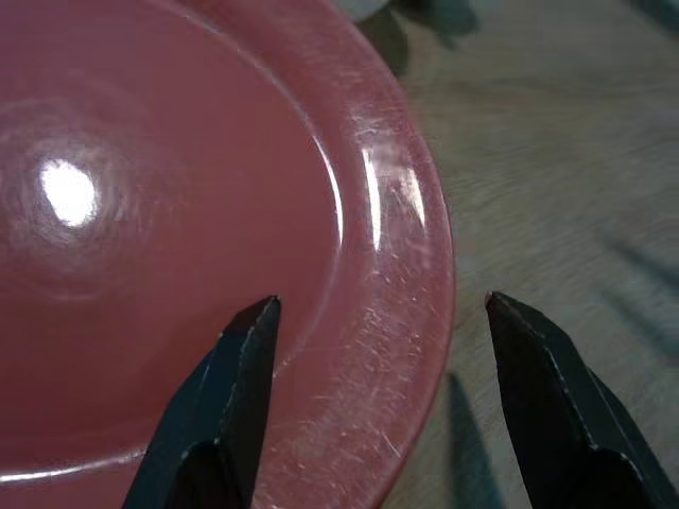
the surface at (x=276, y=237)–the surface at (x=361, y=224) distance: 27 mm
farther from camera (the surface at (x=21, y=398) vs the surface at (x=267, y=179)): The surface at (x=267, y=179)
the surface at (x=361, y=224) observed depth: 138 mm
